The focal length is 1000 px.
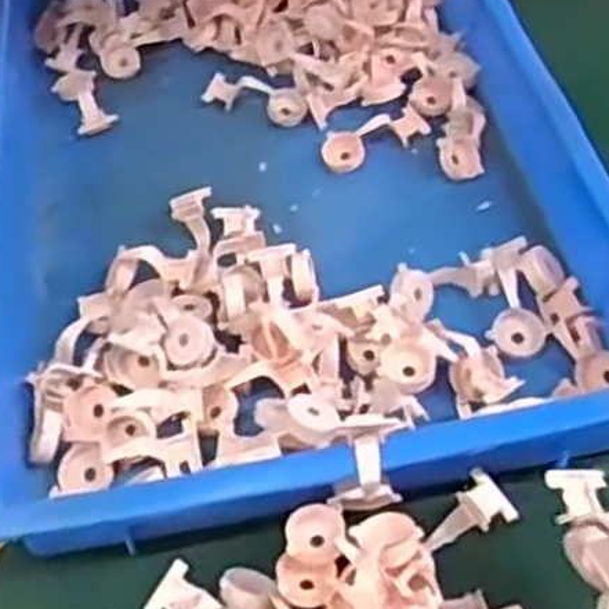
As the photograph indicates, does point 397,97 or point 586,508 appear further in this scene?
point 397,97

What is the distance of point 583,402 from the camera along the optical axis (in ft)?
1.70

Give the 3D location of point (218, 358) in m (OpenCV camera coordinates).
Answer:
(-0.049, 0.029, 0.578)

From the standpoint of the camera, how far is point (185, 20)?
757 millimetres

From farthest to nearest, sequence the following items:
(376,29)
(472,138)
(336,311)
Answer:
(376,29), (472,138), (336,311)

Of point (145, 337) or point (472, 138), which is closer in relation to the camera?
point (145, 337)

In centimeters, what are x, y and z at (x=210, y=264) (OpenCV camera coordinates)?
(-5.8, -2.5, 61.2)

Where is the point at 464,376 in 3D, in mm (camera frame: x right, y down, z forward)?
(86, 37, 565)

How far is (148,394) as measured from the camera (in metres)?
0.56

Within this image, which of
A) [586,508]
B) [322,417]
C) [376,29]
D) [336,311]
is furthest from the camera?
[376,29]

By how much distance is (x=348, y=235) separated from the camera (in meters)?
0.67

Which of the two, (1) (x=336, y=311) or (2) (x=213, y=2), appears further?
(2) (x=213, y=2)

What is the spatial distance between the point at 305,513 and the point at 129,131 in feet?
1.08

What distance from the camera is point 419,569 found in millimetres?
503

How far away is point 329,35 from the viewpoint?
73.7cm

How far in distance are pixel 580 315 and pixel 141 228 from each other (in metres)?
0.29

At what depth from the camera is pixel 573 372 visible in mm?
574

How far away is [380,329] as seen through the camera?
1.900ft

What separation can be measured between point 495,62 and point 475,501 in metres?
0.30

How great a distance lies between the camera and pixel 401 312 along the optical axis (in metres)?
0.59

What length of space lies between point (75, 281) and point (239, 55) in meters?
0.22

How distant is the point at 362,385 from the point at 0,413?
0.639ft

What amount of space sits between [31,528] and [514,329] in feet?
0.95
